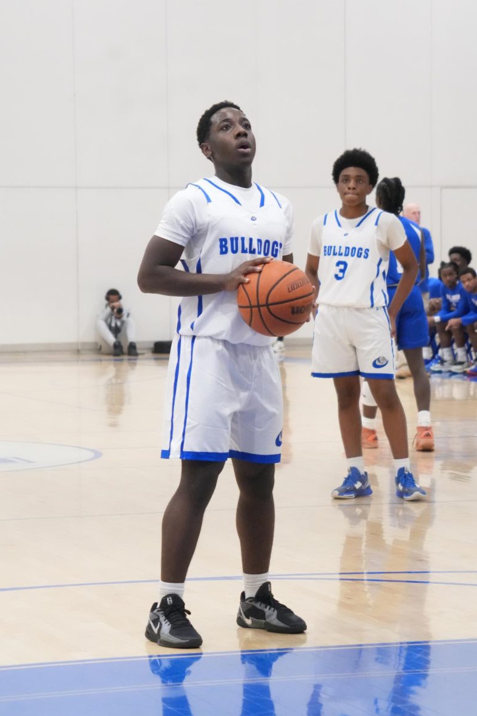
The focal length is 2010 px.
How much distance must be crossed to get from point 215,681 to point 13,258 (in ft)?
86.7

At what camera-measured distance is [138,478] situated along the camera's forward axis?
12.6 metres

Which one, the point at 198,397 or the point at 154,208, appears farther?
the point at 154,208

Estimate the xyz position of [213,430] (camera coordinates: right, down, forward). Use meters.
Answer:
(-0.08, 0.25, 6.79)

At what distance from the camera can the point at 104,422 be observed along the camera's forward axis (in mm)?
17210

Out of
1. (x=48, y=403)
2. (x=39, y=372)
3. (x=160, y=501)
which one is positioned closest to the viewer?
(x=160, y=501)

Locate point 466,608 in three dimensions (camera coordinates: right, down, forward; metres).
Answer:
(0.86, 0.94, 7.53)

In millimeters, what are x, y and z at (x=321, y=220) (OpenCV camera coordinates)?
(489, -810, 11795)

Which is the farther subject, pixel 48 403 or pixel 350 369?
pixel 48 403

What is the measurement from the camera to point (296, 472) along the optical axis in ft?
42.6

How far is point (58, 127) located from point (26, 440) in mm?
17213

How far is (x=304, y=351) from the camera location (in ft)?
108

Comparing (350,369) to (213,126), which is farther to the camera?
(350,369)

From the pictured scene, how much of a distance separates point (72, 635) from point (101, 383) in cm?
1647

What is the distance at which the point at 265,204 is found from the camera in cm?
709

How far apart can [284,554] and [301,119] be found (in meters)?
25.4

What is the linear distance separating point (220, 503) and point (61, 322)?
21.7 m

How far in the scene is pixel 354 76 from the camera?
34.2 m

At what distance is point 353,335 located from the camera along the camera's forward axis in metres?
11.4

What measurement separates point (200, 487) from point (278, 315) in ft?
2.18

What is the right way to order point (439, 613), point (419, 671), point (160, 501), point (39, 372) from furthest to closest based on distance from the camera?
point (39, 372) > point (160, 501) > point (439, 613) > point (419, 671)

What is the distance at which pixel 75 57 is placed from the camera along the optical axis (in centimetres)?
3203

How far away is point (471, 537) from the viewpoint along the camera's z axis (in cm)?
969
